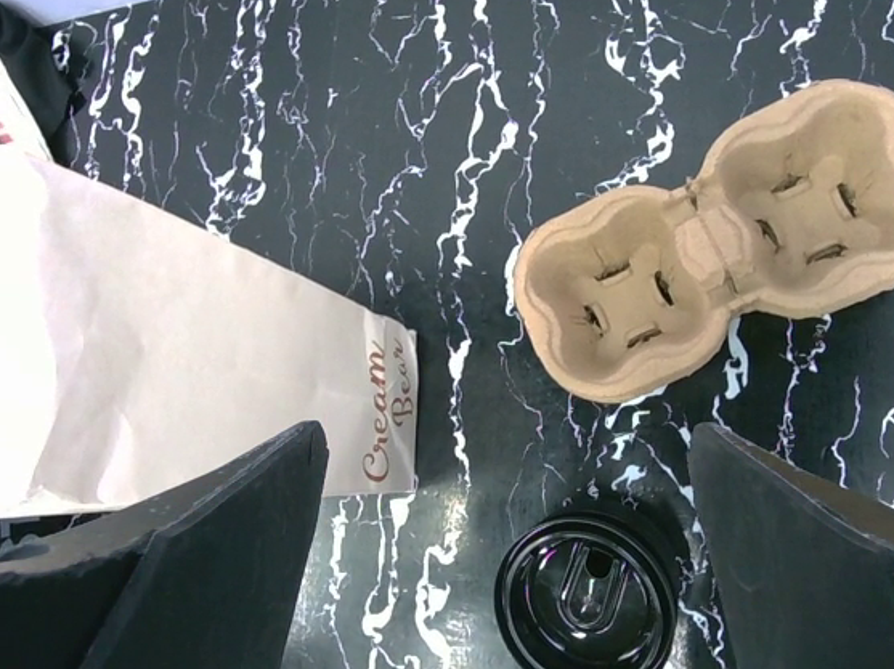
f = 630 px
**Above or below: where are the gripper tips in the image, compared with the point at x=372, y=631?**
In the image, the gripper tips are above the point at x=372, y=631.

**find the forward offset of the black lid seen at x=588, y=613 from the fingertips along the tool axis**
Close to 2.2 cm.

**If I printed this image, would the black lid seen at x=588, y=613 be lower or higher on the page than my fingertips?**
The black lid seen at x=588, y=613 is lower in the image.

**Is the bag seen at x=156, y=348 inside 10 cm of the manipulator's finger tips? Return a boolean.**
False

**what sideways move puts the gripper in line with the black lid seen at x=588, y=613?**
Roughly 3.9 cm to the right for the black lid seen at x=588, y=613.

